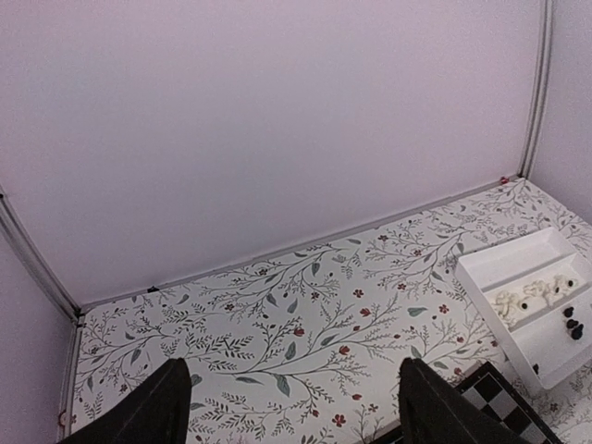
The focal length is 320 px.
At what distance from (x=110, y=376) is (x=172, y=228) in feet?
0.907

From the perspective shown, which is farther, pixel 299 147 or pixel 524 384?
pixel 299 147

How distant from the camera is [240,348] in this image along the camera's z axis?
0.437m

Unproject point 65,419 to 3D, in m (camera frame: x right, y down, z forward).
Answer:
(-0.377, 0.334, 0.352)

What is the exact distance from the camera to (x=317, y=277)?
0.537 meters

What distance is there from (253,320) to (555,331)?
1.610 ft

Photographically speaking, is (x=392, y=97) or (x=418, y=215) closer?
(x=392, y=97)

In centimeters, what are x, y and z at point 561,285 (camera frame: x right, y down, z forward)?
(47.4, 12.0, 41.1)

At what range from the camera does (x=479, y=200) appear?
651 mm

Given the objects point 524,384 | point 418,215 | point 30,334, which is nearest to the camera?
point 524,384

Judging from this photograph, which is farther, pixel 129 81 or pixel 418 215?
pixel 418 215

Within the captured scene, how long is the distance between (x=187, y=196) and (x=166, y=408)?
458mm

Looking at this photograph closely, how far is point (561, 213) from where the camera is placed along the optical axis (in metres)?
0.570

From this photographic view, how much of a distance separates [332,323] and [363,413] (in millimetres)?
150

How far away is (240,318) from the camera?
1.583 feet

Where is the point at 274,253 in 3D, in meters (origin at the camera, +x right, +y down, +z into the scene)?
(-0.036, 0.069, 0.596)

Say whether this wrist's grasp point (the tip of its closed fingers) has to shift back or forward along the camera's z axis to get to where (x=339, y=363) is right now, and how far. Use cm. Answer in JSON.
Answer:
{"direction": "forward", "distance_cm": 30.7}

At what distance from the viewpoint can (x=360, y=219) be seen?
0.646 metres

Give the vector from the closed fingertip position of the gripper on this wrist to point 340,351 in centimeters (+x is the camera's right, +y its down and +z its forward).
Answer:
(6.7, 13.7, 32.2)

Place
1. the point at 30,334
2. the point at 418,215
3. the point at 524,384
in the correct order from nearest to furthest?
the point at 524,384 < the point at 30,334 < the point at 418,215

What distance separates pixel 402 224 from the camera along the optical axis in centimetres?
61.9

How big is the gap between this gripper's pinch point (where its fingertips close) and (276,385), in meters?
0.338

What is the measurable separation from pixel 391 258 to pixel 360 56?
0.353 m

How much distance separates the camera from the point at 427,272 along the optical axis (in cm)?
51.0

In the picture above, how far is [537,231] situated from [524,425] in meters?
0.381

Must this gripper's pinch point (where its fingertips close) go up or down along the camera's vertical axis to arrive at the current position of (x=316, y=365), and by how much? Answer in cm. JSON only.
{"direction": "down", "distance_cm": 15.2}

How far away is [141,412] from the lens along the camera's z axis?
0.200 ft
